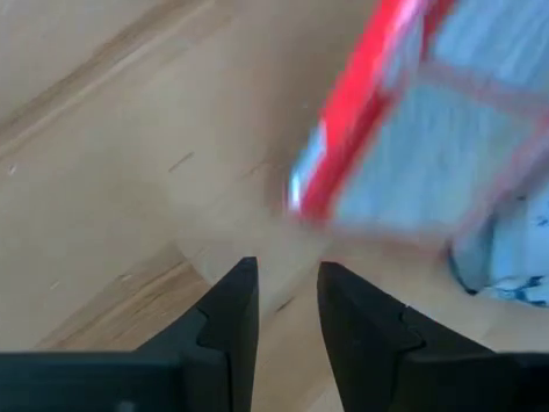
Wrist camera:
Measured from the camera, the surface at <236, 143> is thirteen centimetres away.
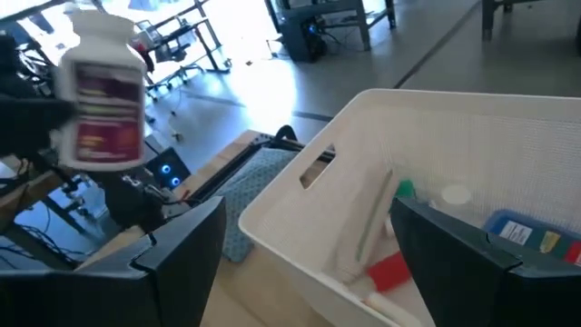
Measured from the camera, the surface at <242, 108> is three hundred forty-two centimetres away.
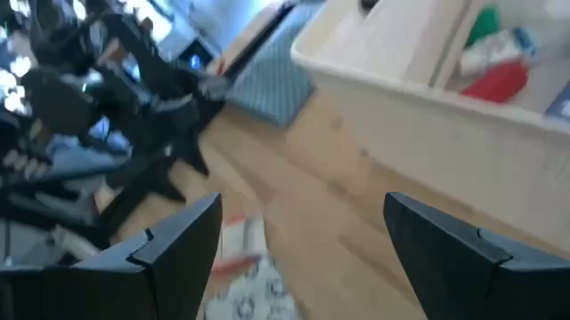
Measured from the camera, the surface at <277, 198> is forty-seven centimetres away.
